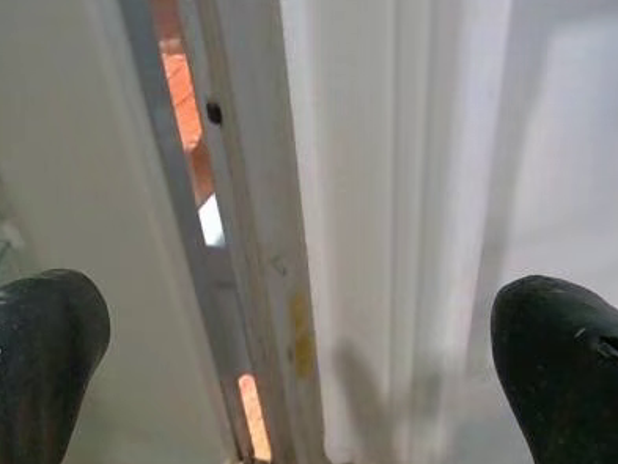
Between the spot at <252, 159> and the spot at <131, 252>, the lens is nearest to the spot at <252, 159>.
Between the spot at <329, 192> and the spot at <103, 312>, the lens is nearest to the spot at <103, 312>.
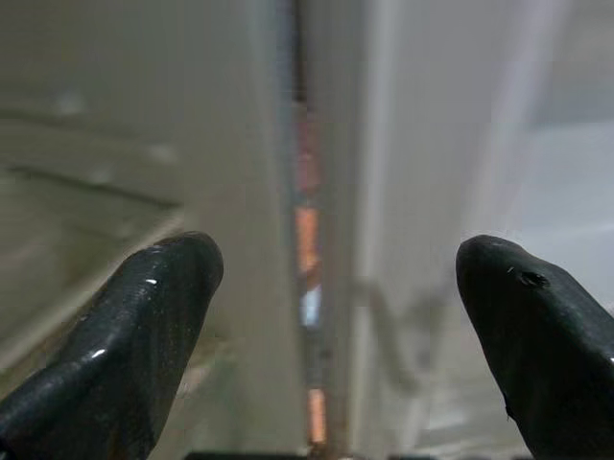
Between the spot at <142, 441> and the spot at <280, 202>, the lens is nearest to the spot at <142, 441>.
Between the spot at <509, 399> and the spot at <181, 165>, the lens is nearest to the spot at <509, 399>.
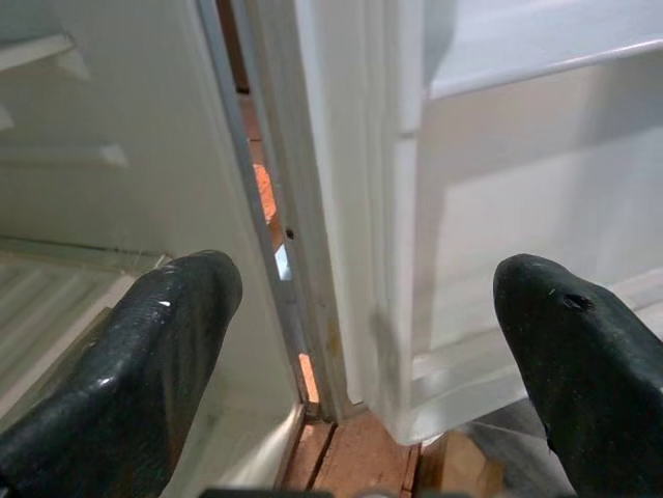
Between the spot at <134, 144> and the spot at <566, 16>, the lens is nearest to the spot at <566, 16>.
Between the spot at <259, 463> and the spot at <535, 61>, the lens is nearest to the spot at <535, 61>.
